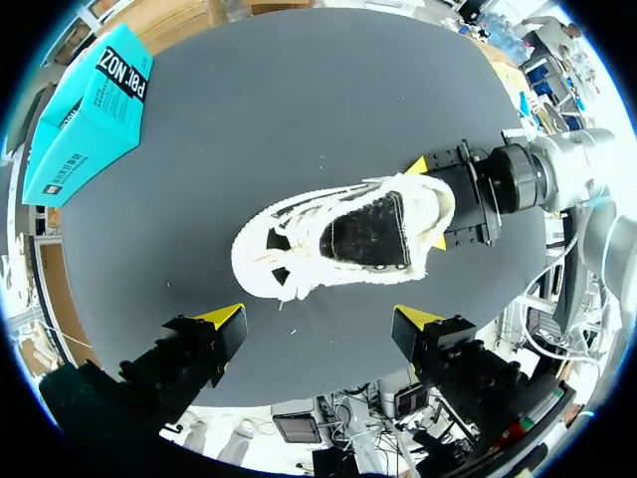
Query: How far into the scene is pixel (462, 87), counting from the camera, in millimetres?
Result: 270mm
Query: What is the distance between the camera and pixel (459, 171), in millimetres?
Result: 255mm
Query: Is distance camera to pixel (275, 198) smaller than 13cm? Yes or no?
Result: no
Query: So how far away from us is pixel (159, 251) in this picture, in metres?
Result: 0.227m
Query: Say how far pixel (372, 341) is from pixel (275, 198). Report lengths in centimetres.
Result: 22.7cm
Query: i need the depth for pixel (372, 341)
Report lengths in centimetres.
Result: 25.7cm
